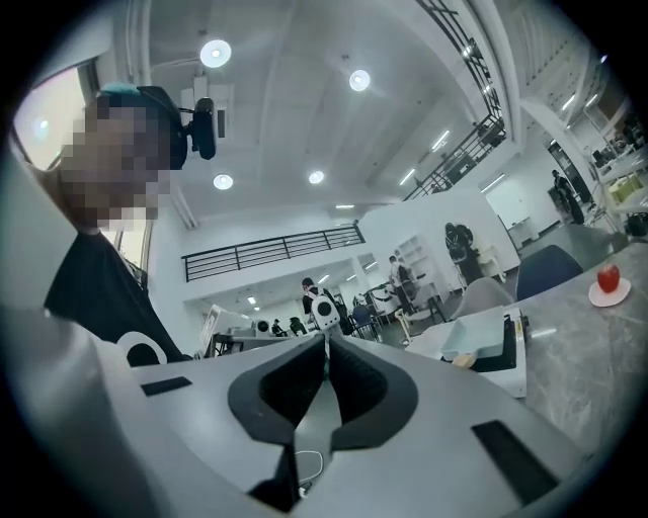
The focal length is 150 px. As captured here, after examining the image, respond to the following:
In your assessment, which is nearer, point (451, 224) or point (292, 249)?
point (451, 224)

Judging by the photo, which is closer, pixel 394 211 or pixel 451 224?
pixel 451 224

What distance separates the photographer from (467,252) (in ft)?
7.721

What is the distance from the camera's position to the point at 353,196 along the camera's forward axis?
6832mm

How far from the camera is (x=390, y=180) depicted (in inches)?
286.43

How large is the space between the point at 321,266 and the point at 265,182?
3619mm

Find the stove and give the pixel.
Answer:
(506,376)

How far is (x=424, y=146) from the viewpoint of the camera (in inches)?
217.64

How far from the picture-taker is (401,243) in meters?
4.285

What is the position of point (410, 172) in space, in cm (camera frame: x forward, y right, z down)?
(698.7, 447.3, -463.4)

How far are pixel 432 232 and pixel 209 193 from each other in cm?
667.8

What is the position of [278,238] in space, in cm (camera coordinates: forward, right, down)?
(450.4, -147.2, -61.7)

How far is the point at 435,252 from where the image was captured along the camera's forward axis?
3.449m

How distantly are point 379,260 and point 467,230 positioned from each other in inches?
113.10

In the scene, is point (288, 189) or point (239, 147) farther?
point (288, 189)

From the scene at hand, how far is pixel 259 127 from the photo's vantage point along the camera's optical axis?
3213mm

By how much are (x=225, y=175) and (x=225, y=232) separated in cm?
162.1

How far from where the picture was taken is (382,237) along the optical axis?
15.995ft
